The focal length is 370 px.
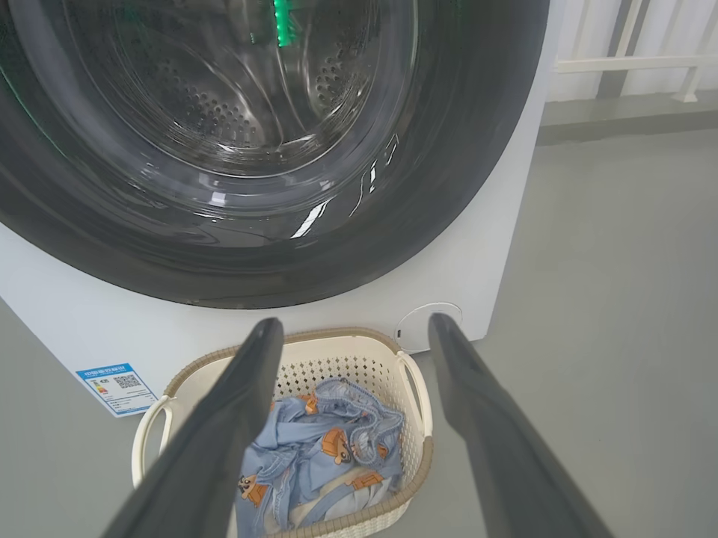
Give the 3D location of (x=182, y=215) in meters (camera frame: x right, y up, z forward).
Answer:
(-0.166, 0.050, 0.348)

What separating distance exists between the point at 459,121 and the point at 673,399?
515mm

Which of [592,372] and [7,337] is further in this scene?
[7,337]

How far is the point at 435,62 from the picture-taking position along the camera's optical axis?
29.6 cm

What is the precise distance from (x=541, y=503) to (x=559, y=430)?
0.520 m

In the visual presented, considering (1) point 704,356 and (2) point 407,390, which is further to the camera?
(1) point 704,356

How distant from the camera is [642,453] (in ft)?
1.500

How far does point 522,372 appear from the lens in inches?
22.06

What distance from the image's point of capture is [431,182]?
13.53 inches

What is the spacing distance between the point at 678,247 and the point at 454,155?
2.431 ft

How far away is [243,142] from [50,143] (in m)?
0.156

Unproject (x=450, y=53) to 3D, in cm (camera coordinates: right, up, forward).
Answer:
(7.3, 17.2, 28.9)

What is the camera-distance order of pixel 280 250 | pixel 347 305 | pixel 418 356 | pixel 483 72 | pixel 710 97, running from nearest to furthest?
pixel 483 72 → pixel 280 250 → pixel 347 305 → pixel 418 356 → pixel 710 97

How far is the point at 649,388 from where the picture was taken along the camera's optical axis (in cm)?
52.3

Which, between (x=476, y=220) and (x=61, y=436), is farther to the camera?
(x=61, y=436)

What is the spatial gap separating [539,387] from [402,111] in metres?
0.440

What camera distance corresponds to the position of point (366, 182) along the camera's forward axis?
0.361 m

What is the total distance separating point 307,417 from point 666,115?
153.4 centimetres

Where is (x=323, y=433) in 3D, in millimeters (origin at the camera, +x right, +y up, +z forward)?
(-41, -190, 431)

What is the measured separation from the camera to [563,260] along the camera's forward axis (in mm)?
754

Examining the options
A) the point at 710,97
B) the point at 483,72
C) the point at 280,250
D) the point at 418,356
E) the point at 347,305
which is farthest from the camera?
the point at 710,97

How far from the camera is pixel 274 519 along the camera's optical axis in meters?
0.383

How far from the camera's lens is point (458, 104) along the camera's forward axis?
1.011 feet
